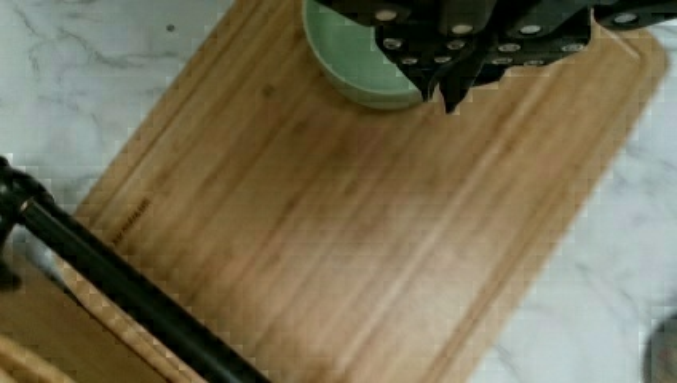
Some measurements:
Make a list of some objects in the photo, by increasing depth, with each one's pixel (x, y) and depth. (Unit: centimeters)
1. black rod: [141, 299], 28.5 cm
2. wooden cutting board: [323, 236], 35.6 cm
3. green bowl: [347, 51], 37.4 cm

